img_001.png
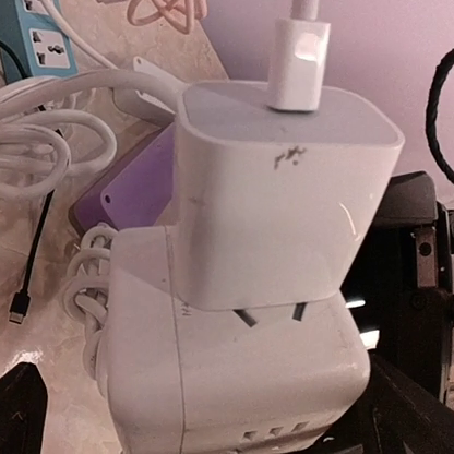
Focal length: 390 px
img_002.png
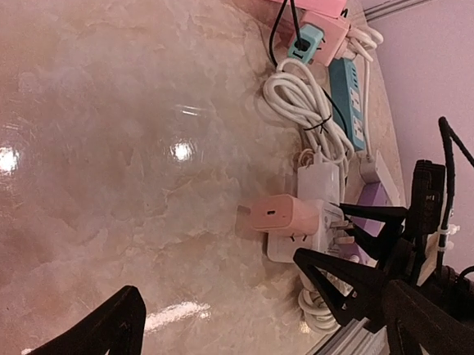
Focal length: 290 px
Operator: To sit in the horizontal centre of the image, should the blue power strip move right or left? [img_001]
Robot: right
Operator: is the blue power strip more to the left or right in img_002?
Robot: right
